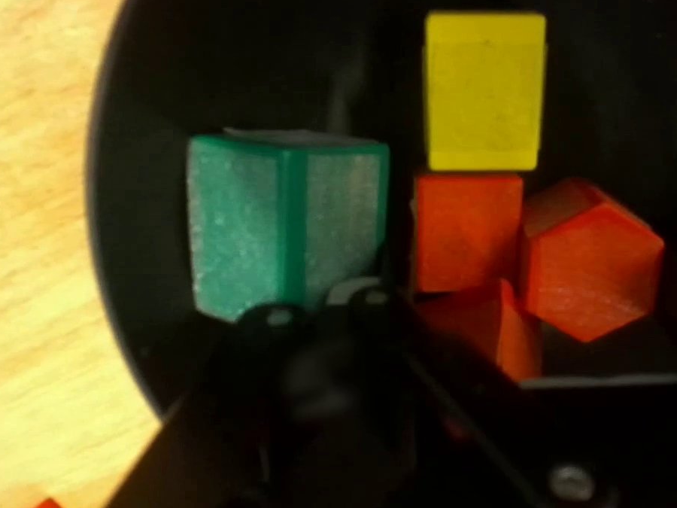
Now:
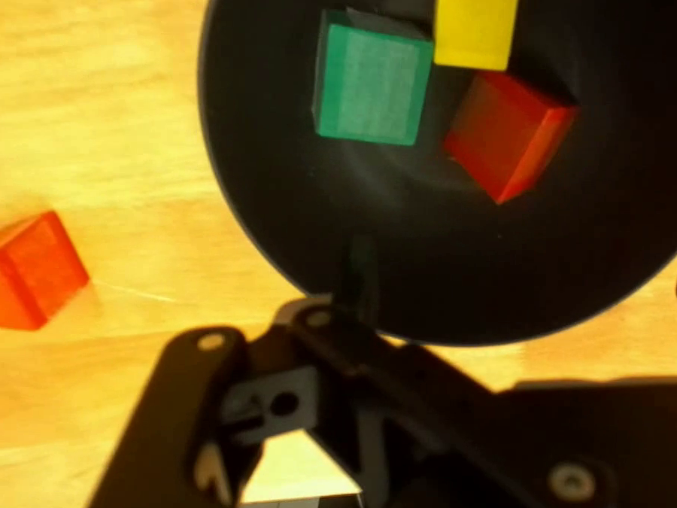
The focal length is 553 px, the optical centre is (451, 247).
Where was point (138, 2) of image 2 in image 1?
[40, 211]
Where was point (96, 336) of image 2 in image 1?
out of view
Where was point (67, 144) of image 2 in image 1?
[3, 410]
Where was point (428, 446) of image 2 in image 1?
on the gripper
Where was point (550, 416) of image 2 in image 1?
on the gripper
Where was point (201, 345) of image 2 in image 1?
on the gripper
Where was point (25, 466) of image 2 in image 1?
out of view
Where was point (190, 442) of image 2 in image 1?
on the gripper
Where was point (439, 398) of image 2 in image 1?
on the gripper
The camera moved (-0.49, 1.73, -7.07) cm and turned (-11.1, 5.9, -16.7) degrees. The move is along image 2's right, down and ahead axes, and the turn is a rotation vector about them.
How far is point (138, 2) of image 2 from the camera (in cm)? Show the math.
Same point in image 1: (40, 211)
Lens distortion: small
Corrected for the turn = (40, 211) rotated by (11.1, -5.9, 16.7) degrees = (-34, -52)
Disparity in x = -34 - 138 = -172 px
Pixels from centre = -34 - 451 = -485 px
Depth = (focal length × move right - pixels from centre × move ahead) / disparity = (553 × (-0.49) - (-485) × (-7.07)) / (-172) = (-270.97 - 3428.95) / (-172) = -3699.92 / (-172) = 21.5 cm
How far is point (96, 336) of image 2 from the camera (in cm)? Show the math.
Same point in image 1: out of view, so can't triangulate
Estimated depth ≈ 28.9 cm
